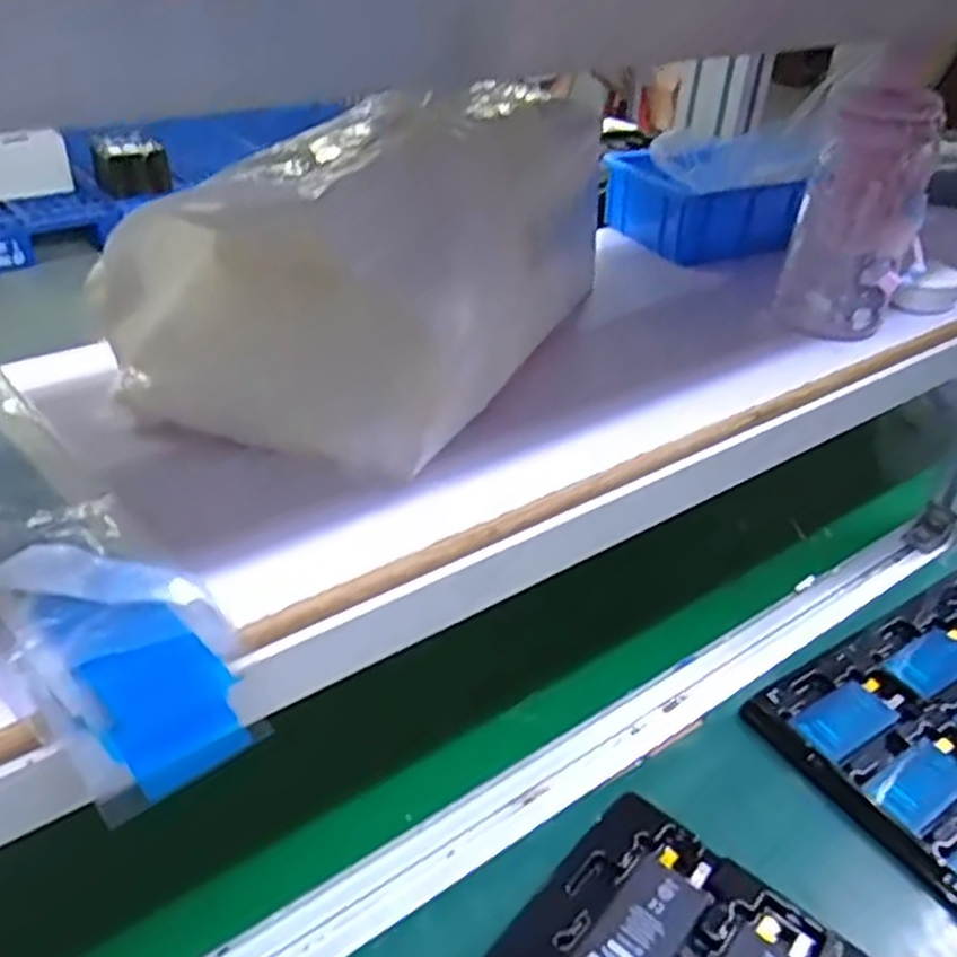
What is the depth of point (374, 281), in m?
0.490
